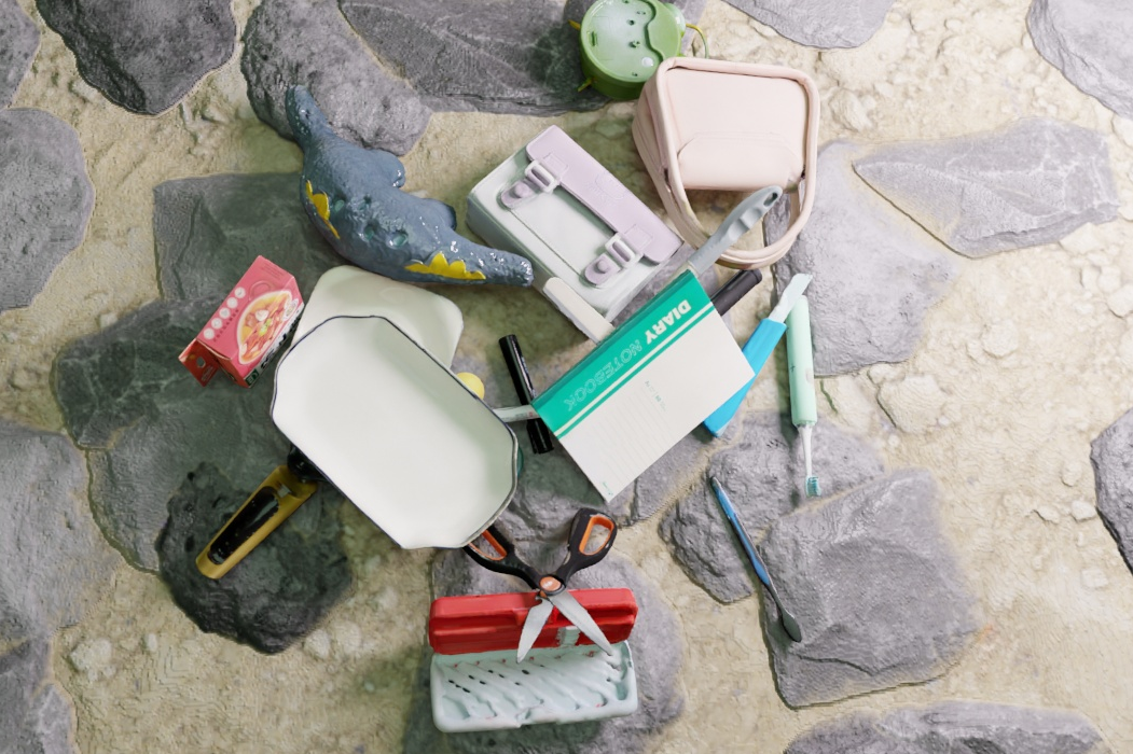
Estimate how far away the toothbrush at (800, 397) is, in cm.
106.7
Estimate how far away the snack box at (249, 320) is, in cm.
98.7
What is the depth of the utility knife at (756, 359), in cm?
106.8
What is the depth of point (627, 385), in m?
0.999
